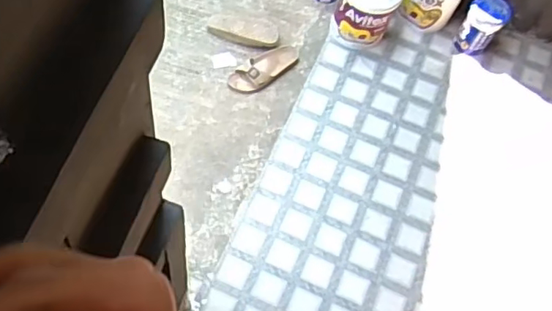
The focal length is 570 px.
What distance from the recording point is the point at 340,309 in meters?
1.533

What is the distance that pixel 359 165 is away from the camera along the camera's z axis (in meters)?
1.740

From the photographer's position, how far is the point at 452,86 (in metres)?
1.936

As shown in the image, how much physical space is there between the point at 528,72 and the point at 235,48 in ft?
3.138

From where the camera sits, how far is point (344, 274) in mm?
1585

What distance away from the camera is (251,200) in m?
1.643

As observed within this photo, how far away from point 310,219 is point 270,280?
0.706 feet

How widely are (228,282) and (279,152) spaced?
1.412 feet

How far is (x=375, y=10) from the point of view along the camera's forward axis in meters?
1.800

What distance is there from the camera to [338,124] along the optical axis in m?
1.773

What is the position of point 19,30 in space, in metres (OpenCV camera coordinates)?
(-0.161, -0.079, 0.346)

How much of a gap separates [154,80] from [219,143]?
0.303 metres

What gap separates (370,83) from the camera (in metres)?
1.874

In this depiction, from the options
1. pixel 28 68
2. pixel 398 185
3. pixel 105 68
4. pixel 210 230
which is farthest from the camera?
pixel 398 185

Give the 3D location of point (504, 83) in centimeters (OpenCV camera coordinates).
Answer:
(73.2, -23.3, 197.9)

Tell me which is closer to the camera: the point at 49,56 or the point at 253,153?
the point at 49,56

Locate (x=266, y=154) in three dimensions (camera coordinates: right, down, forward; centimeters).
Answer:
(-3.1, -0.1, 172.3)

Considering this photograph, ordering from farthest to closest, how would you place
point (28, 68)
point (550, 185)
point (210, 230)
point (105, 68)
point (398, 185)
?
point (550, 185) > point (398, 185) > point (210, 230) > point (105, 68) > point (28, 68)

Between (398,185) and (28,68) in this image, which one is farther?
(398,185)

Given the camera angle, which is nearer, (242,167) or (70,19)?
(70,19)

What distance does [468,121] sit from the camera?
76.77 inches

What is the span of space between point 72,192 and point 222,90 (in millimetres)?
1420

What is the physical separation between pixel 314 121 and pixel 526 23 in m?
0.784
